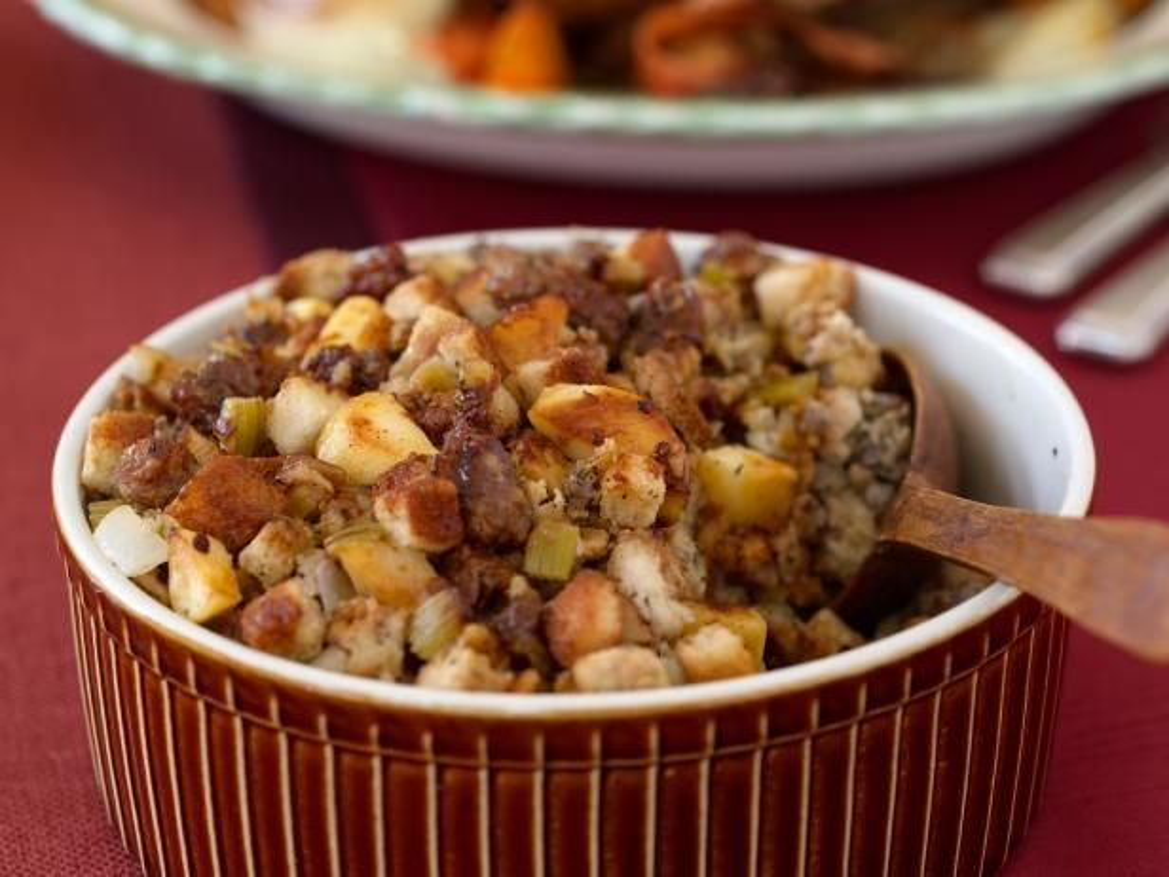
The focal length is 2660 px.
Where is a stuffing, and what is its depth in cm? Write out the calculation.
Location: (515, 466)
Edge pixels: (82, 481), (909, 443)
Size in pixels = √((909 − 82)² + (481 − 443)²) = 828 px
Actual size ≈ 16.3 cm
Distance from the camera = focal length × actual size / size in pixels = 2660 × 16.3 / 828 = 52.4 cm
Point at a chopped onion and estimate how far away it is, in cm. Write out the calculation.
Location: (129, 541)
Edge pixels: (103, 519), (158, 564)
Size in pixels = √((158 − 103)² + (564 − 519)²) = 71 px
Actual size ≈ 1.3 cm
Distance from the camera = focal length × actual size / size in pixels = 2660 × 1.3 / 71 = 48.7 cm
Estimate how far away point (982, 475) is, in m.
0.584
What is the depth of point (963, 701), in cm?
48.3
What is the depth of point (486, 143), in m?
0.748
